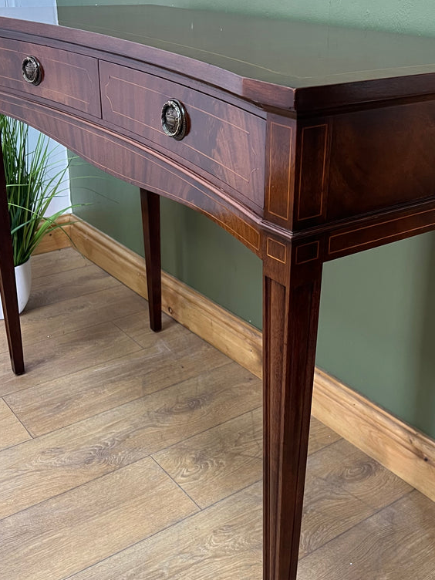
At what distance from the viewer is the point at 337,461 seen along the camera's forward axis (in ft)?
4.58

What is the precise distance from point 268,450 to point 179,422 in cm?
70

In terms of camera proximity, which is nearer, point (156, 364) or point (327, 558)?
point (327, 558)

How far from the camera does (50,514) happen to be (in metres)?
1.28

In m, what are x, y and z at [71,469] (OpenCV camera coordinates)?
(-0.29, 0.35, 1.39)

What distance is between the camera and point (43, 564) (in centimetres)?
117

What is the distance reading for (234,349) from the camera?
1.72 metres

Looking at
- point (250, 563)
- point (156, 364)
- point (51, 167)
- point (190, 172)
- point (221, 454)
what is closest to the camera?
point (190, 172)

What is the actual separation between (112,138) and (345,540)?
30.7 inches

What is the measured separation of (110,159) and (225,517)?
2.19ft

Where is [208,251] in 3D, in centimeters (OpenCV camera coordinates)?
(-2, -10, 174)

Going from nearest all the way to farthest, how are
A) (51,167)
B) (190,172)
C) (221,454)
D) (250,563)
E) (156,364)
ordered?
(190,172) < (250,563) < (221,454) < (156,364) < (51,167)

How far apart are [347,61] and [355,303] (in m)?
0.67

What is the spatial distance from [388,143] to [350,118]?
6 centimetres

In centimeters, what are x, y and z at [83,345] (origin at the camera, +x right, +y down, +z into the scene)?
(-35, 14, 182)

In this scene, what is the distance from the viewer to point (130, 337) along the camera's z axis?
6.09 feet

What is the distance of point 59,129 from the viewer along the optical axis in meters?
1.18

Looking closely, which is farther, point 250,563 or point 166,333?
point 166,333

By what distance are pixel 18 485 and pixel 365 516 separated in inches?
25.7

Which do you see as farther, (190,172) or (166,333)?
(166,333)

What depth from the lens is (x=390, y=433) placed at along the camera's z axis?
4.38ft

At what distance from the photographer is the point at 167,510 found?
1.28m

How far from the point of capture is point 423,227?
79 centimetres
